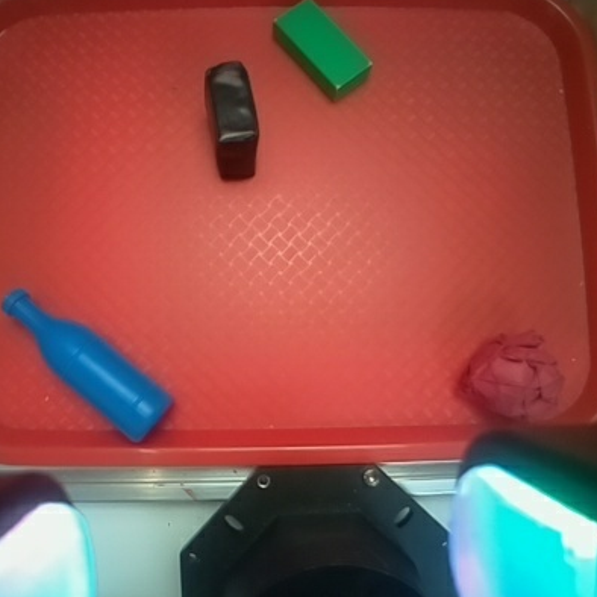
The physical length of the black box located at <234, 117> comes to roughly 2.4 inches.
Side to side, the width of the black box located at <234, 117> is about 0.9 inches.
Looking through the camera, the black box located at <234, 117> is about 10.1 inches away.
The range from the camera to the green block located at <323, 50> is 11.6 inches.
